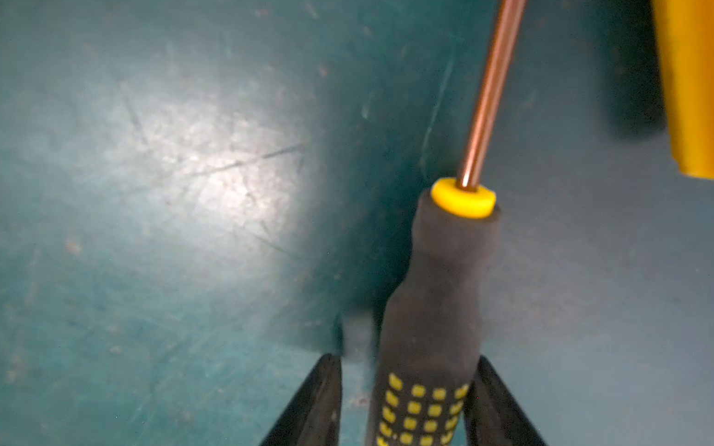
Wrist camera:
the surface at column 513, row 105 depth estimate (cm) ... 7.2
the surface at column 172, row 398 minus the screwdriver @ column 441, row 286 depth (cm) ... 4.3
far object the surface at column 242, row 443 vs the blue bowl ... no blue bowl in this image
